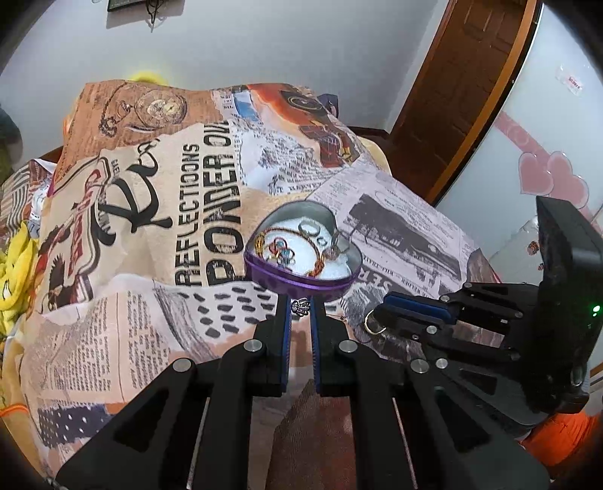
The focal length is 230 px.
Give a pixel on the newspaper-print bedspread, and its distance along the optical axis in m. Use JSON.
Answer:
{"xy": [159, 211], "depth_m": 0.208}

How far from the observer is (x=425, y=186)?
1.651m

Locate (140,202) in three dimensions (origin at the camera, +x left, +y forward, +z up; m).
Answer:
(0.171, 0.198, 0.043)

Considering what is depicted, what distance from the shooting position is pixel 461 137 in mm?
1315

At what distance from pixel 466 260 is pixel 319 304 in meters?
0.295

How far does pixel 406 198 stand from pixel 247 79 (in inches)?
50.48

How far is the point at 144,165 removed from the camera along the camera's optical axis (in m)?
0.223

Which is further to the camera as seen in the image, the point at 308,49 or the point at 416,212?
the point at 308,49

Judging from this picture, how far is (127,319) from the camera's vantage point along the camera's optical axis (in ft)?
0.375

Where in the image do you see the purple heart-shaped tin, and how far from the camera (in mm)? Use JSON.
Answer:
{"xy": [302, 286], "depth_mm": 179}

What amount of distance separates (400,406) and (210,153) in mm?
321

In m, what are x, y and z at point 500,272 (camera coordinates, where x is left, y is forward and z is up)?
(-0.818, 0.691, -0.122)

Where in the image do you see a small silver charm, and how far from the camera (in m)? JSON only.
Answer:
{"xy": [300, 308], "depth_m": 0.165}

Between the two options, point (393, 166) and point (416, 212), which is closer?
point (416, 212)

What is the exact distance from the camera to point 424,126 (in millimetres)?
1599

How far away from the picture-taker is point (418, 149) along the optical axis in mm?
1725

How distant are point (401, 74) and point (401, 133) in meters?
0.585

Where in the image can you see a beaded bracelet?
(298, 260)

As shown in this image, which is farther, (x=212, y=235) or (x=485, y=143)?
(x=485, y=143)

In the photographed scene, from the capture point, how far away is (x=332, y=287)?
0.599 feet

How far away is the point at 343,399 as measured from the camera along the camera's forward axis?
0.138 meters
